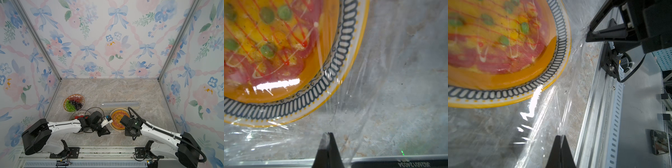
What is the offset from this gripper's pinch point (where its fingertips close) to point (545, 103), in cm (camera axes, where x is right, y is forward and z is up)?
(-2.4, 5.2, 2.4)

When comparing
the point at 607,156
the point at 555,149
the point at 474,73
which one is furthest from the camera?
the point at 607,156

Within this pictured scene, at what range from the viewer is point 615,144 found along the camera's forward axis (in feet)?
0.727

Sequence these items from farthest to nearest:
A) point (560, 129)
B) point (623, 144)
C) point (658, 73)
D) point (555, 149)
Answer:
1. point (658, 73)
2. point (623, 144)
3. point (560, 129)
4. point (555, 149)

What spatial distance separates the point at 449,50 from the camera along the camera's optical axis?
0.088 metres

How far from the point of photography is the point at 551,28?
0.162 meters

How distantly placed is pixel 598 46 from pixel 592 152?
0.773 feet

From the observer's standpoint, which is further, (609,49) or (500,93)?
(609,49)

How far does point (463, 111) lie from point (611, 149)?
268 mm

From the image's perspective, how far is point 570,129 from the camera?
0.163m

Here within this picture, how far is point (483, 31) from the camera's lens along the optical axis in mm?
105

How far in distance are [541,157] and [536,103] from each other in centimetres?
7.1

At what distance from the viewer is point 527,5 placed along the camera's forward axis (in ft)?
0.464

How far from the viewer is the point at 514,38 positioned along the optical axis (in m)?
0.126

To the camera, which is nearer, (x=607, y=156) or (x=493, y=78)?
(x=493, y=78)

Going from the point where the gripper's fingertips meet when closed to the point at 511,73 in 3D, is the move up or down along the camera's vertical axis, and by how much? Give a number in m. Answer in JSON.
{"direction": "up", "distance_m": 0.065}

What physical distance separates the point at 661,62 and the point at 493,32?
831 mm

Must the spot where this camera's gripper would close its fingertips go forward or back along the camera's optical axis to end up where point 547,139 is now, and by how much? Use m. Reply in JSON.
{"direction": "forward", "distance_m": 0.044}

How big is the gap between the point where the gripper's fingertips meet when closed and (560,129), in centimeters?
6.0

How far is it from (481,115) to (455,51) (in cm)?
6.5

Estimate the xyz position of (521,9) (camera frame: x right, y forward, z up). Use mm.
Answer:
(-55, 135, 98)

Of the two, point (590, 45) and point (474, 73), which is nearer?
point (474, 73)

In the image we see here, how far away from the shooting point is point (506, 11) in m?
0.122

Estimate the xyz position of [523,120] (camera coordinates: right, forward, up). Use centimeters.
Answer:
(-4.9, 12.5, -4.5)

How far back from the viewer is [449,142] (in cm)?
8.8

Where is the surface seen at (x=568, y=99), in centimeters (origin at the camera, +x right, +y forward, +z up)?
(1.5, 17.1, -2.6)

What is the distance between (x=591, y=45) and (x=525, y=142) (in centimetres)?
23.6
